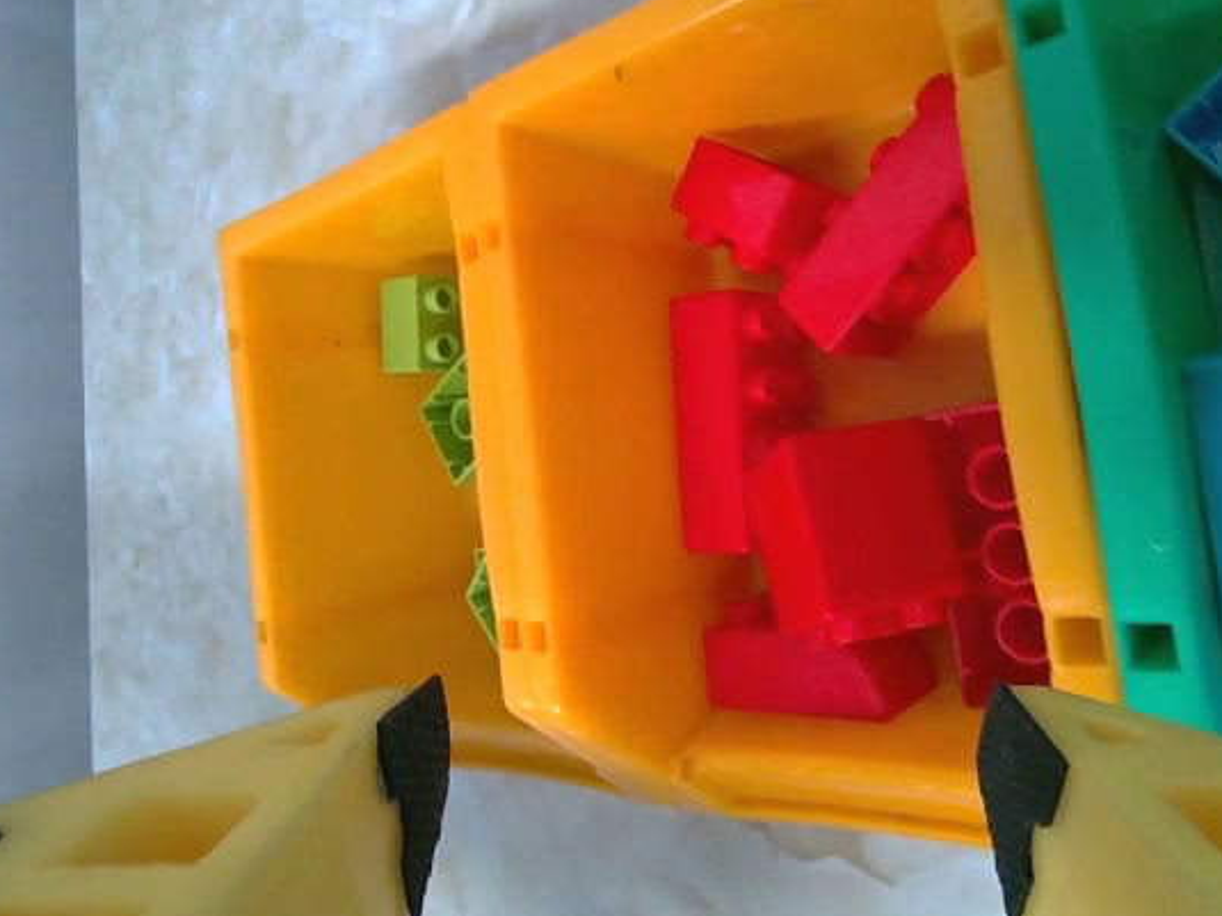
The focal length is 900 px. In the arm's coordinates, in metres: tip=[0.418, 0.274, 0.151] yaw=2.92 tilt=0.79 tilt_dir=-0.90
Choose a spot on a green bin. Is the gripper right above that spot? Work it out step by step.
Green bin: pixel (1049, 179)
Spot straight below the gripper: (1084, 554)
Error right in the picture ≈ 0.017 m (measured parallel to the ground, though from here the point appears left of the landing spot)
Error up in the picture ≈ 0.066 m
Picture right, in the arm's axes = (cos(yaw), sin(yaw)) = (cos(2.92), sin(2.92)) = (-0.976, 0.220)
Picture up, in the arm's axes = (-sin(yaw), cos(yaw)) = (-0.220, -0.976)
Move = error right × picture right + error up × picture up = 0.017 × (-0.976, 0.220) + 0.066 × (-0.220, -0.976) = (-0.031, -0.061) m
Target = tip + move = (0.418, 0.274) + (-0.031, -0.061) = (0.387, 0.213) m
Distance to move = √((-0.031)² + (-0.061)²) = 0.068 m
Lined up (within 0.02 m)? 0.068 ≥ 0.02, so no
